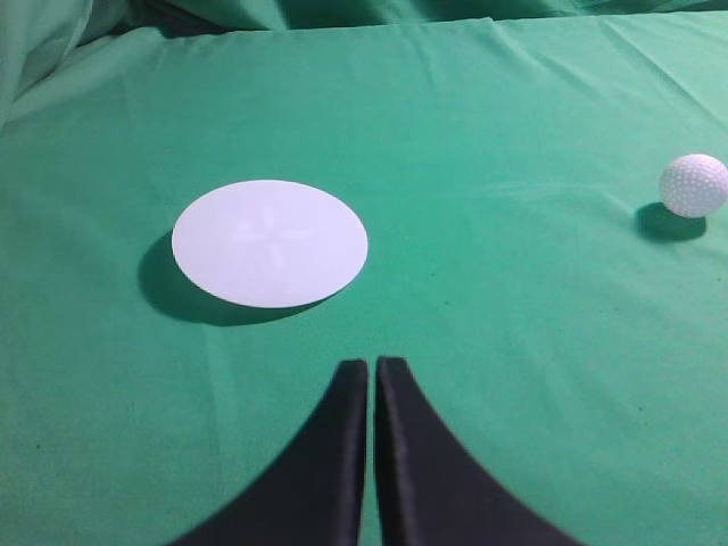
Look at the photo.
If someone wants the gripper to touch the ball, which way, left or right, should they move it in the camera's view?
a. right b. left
a
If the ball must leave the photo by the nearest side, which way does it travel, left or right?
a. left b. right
b
